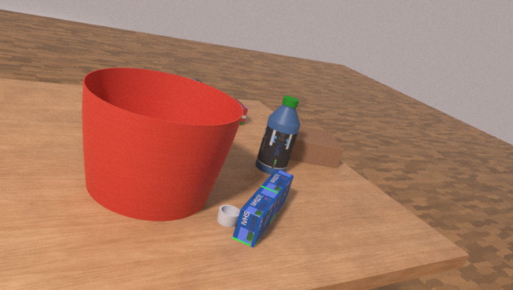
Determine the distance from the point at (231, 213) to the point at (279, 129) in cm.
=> around 22.0 cm
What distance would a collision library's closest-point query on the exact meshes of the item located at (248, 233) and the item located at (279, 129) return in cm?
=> around 8.1 cm
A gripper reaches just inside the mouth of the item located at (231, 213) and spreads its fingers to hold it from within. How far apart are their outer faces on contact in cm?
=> around 2.6 cm
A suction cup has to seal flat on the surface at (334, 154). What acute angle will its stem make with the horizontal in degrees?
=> around 0°
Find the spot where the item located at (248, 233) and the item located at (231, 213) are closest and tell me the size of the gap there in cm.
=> around 0.7 cm
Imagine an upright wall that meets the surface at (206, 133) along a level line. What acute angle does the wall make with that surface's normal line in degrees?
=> around 86°
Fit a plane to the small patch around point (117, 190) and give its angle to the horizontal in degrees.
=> around 80°
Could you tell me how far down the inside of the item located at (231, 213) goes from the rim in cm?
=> around 1.5 cm
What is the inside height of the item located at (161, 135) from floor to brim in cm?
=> around 15.4 cm
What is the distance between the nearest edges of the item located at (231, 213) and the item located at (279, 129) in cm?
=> around 19.9 cm
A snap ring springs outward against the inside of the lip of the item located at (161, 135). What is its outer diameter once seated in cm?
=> around 22.5 cm
